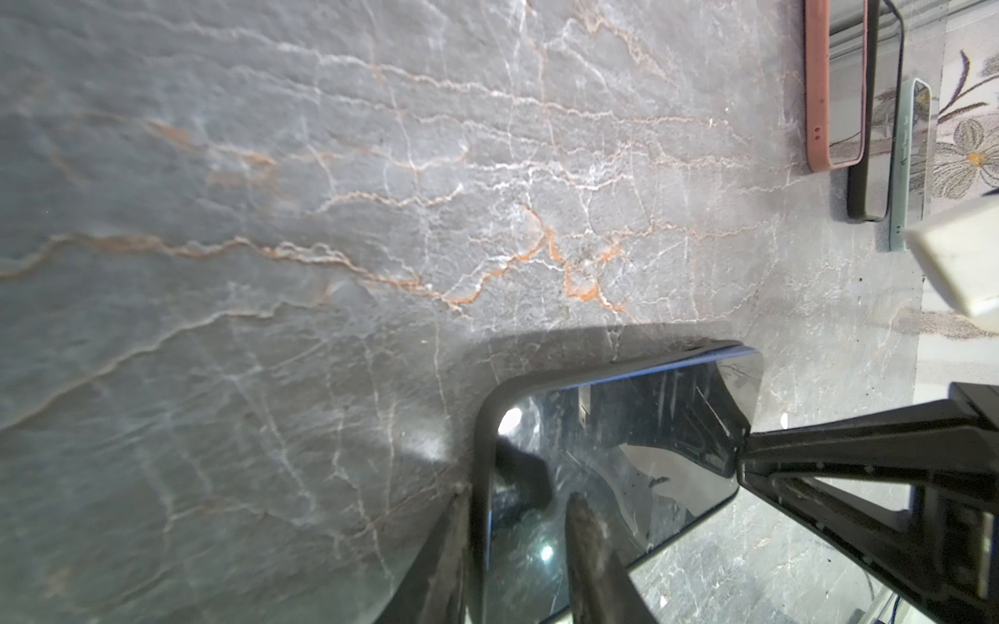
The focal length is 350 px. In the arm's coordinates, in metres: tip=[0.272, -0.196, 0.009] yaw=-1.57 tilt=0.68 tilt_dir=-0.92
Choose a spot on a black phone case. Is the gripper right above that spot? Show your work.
Black phone case: pixel (487, 411)
Spot straight below the gripper: (508, 509)
Gap right in the image ≈ -0.002 m
Gap up in the image ≈ 0.024 m
Image right, in the arm's axes = (cos(yaw), sin(yaw)) = (cos(-1.57), sin(-1.57)) = (0.001, -1.000)
Image up, in the arm's axes = (-sin(yaw), cos(yaw)) = (1.000, 0.001)
Move = gap right × image right + gap up × image up = -0.002 × (0.001, -1.000) + 0.024 × (1.000, 0.001) = (0.024, 0.002) m
Target = tip + move = (0.272, -0.196) + (0.024, 0.002) = (0.296, -0.194) m
Distance to move = √(0.024² + 0.002²) = 0.024 m
Lined up (within 0.02 m)? 0.024 ≥ 0.02, so no
